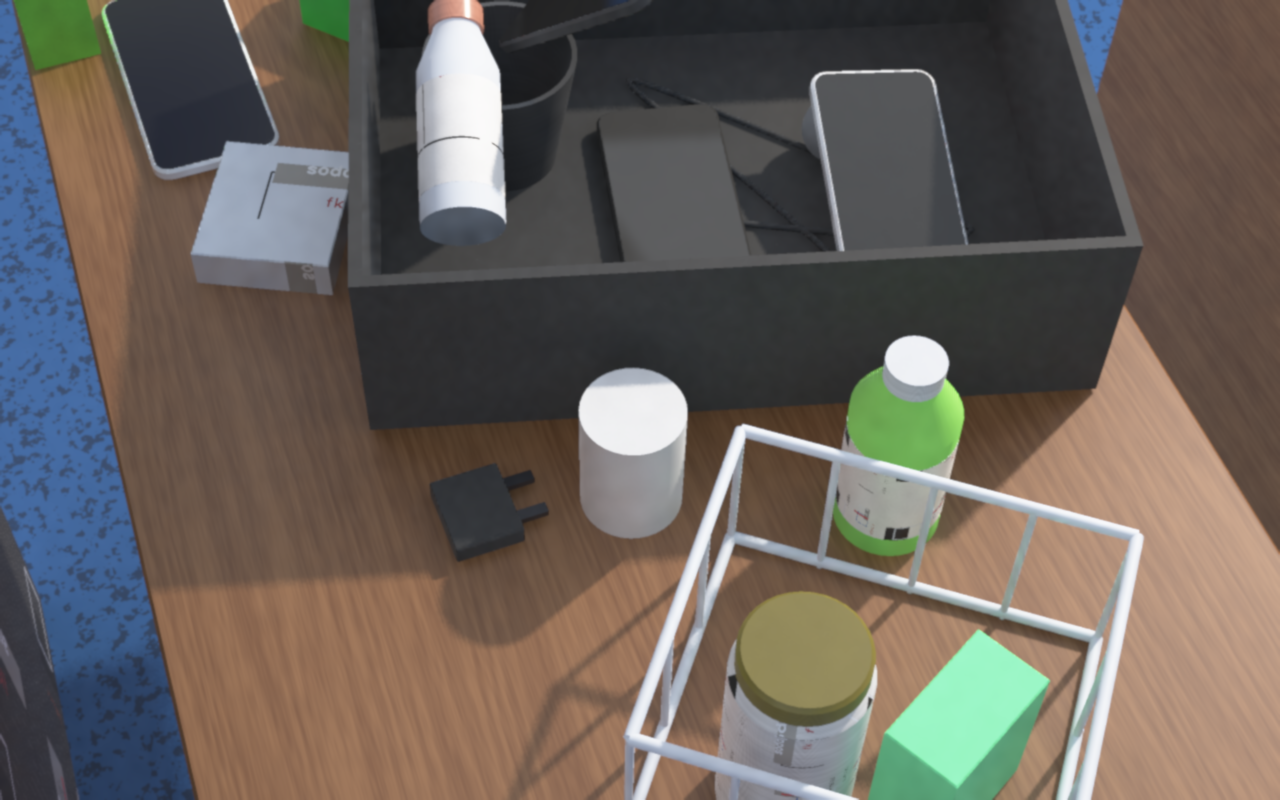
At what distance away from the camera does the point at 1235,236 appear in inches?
64.50

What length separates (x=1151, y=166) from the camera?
5.722ft

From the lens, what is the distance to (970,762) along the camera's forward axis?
875 mm

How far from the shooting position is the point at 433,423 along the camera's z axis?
1085 millimetres

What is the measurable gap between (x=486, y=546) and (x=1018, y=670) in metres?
0.29

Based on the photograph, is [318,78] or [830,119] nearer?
[830,119]

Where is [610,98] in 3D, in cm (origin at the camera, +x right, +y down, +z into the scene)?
(-1.8, -18.6, 123.5)

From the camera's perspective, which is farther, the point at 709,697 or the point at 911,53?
the point at 911,53

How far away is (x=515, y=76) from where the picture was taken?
1199mm

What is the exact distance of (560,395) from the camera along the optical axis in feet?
3.52

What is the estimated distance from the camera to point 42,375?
202.7cm

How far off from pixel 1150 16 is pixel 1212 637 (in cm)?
80.7

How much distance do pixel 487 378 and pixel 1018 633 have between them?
304mm

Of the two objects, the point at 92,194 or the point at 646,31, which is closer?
the point at 92,194

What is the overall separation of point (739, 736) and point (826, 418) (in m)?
0.27

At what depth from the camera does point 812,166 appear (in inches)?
47.39

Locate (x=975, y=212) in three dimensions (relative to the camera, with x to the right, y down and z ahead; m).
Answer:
(0.198, -0.111, 1.184)
